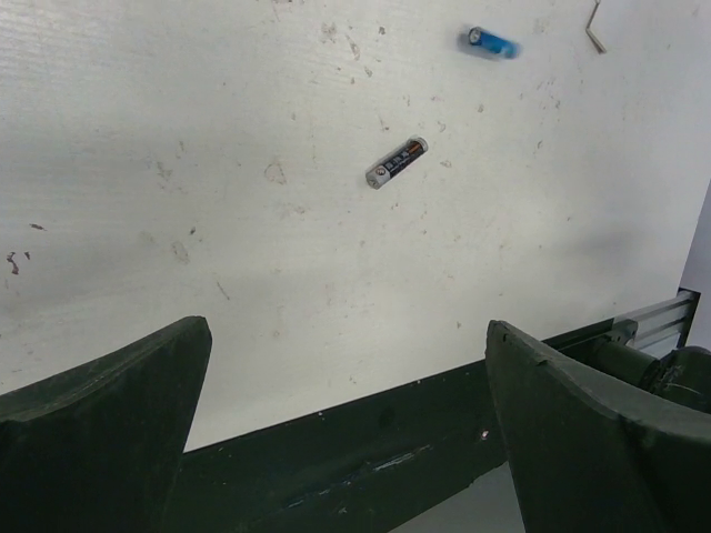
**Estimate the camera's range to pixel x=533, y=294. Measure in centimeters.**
42.0 cm.

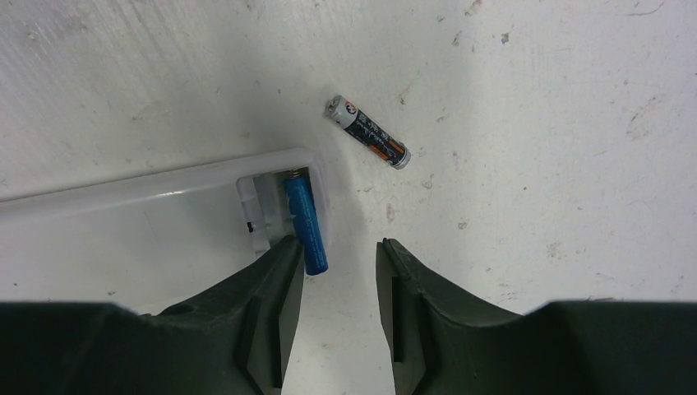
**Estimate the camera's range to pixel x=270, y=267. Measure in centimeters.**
10.3 cm.

